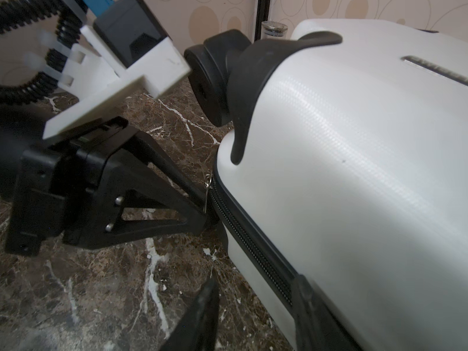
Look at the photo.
Question: The suitcase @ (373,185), relative to the gripper: left side or right side? Tell me briefly.
Answer: Pretty sure it's right.

Question: Camera distance of the suitcase? A rough figure will do. Tell me briefly.
Answer: Around 7 cm.

